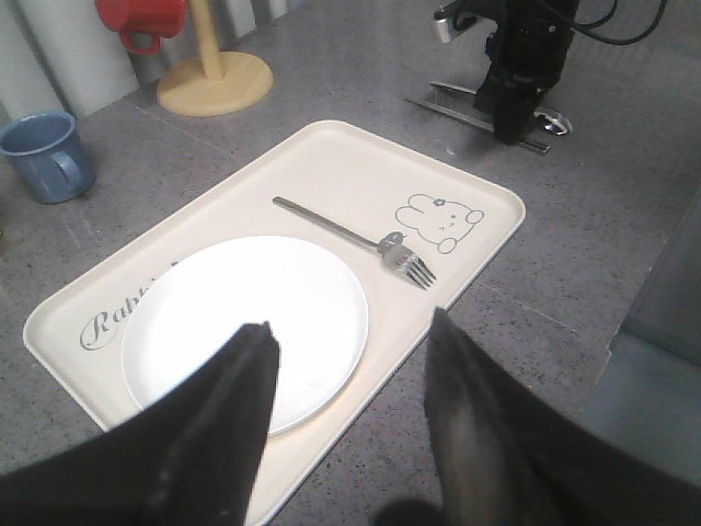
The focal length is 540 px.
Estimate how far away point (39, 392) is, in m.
0.40
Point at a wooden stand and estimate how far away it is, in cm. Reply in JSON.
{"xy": [217, 82], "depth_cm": 69.4}
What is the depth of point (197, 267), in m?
0.45
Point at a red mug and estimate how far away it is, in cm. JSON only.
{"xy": [159, 19], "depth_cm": 58.1}
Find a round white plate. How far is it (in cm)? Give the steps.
Position in the image: (286, 282)
Edge pixels: (137, 306), (362, 352)
Apparent span = √((362 − 137)² + (352 − 306)²) = 230 px
Actual span ≈ 17.9 cm
Distance from the camera = focal length × actual span ÷ apparent span = 540 × 17.9 ÷ 230 = 42.0 cm
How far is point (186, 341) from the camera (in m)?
0.41
